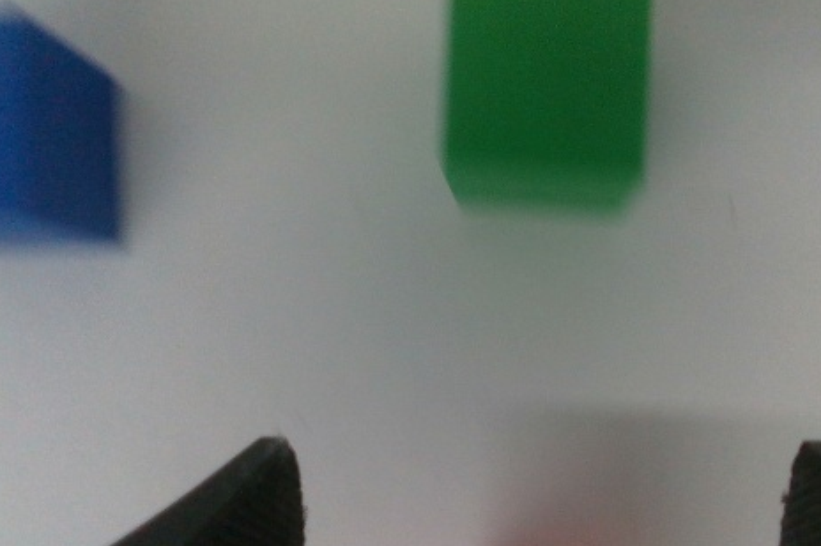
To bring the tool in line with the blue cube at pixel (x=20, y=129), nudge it left.
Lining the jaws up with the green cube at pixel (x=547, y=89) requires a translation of 0.5 cm right and 4.8 cm up.
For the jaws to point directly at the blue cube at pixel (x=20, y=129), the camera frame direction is up.
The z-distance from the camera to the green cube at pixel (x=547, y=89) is 19.4 cm.
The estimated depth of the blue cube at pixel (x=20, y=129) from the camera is 19.6 cm.
